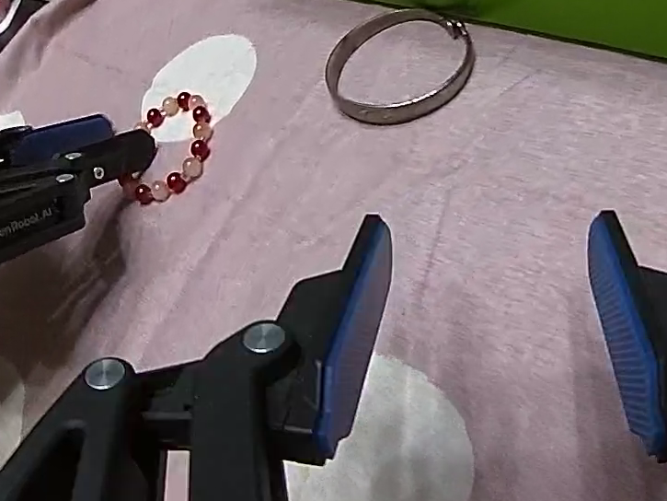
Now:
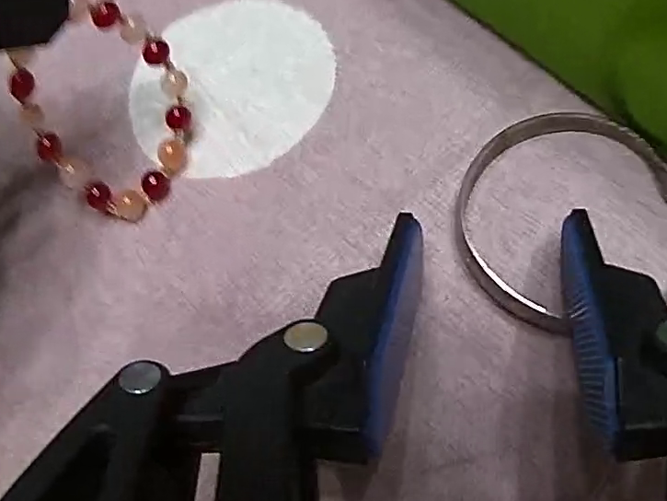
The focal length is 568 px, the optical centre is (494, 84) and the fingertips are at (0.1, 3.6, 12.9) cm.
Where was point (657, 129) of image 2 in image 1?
[442, 2]
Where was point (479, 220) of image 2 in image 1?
[344, 89]
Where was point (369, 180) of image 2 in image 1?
[283, 96]
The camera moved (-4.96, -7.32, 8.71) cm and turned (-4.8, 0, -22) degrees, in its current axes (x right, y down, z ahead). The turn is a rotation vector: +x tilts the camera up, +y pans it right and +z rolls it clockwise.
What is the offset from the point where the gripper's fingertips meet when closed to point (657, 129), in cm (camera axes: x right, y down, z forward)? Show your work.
Match in image 1: (442, 2)
Lens distortion: small
With the camera's turn undone = (442, 2) rotated by (4.8, 0, 22) degrees = (485, -60)
Parallax in y = -60 − 129 = -189 px
Pixels from centre = -60 − 84 = -144 px
Depth = (focal length × move down − pixels from centre × move ahead) / parallax = (568 × (-7.32) − (-144) × 8.71) / (-189) = (-4157.76 − (-1254.24)) / (-189) = -2903.52 / (-189) = 15.4 cm
Right of the camera ≈ 4.6 cm
Down from the camera ≈ 1.3 cm
Offset = (right, down, depth) − fingertips = (4.6, 1.3, 15.4) − (0.1, 3.6, 12.9) = (4.5, -2.3, 2.5) cm
Between the fingers? no
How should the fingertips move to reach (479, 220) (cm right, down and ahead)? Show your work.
Match in image 1: (344, 89)
Lens distortion: small
With the camera's turn undone = (344, 89) rotated by (4.8, 0, 22) degrees = (361, -15)
Parallax in y = -15 − 220 = -235 px
Pixels from centre = -15 − 84 = -99 px
Depth = (focal length × move down − pixels from centre × move ahead) / parallax = (568 × (-7.32) − (-99) × 8.71) / (-235) = (-4157.76 − (-862.29)) / (-235) = -3295.47 / (-235) = 14.0 cm
Right of the camera = (x − centre x) × depth / focal length = (479 − 494) × 14.0 / 568 = -0.4 cm
Down from the camera = (y − centre y) × depth / focal length = (220 − 84) × 14.0 / 568 = 3.4 cm
Offset = (right, down, depth) − fingertips = (-0.4, 3.4, 14.0) − (0.1, 3.6, 12.9) = (-0.5, -0.2, 1.1) cm
Between the fingers? maybe
